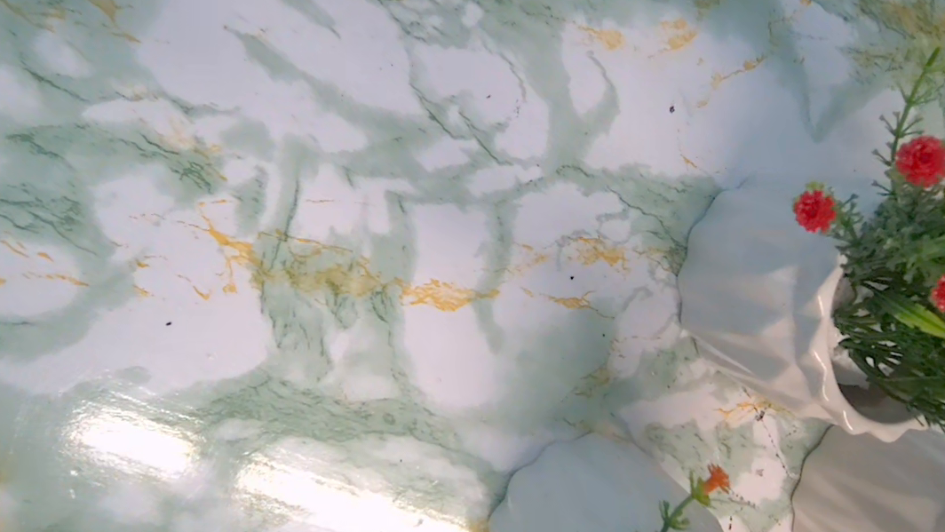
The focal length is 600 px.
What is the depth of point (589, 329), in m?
0.262
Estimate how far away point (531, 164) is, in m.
0.241
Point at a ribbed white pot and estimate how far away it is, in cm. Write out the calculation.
Position in the image: (759, 274)
Endpoints: (716, 197), (824, 419)
Apparent size = sqrt((824 - 716)^2 + (419 - 197)^2) = 247 px
Physical size: about 9.6 cm
Distance = focal length * physical size / apparent size = 600 * 9.6 / 247 = 23.3 cm
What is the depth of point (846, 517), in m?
0.290
